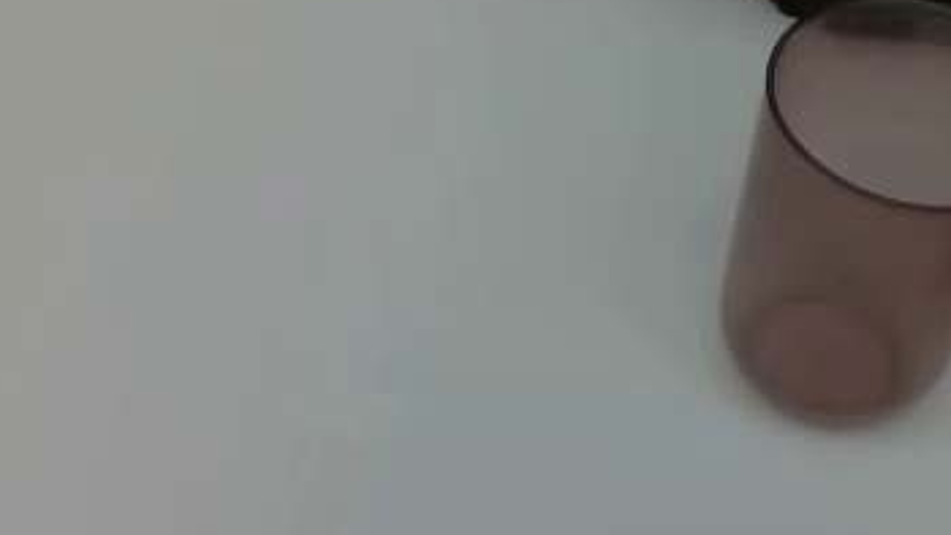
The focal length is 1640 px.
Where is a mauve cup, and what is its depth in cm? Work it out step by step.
Location: (908, 139)
Endpoints: (850, 418), (936, 6)
Span in the image = √((936 - 850)² + (418 - 6)²) = 421 px
Actual span ≈ 10.5 cm
Distance = focal length · actual span / span in the image = 1640 · 10.5 / 421 = 40.9 cm
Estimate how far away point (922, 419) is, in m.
0.440
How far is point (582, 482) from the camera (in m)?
0.417
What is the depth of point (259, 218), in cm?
45.6
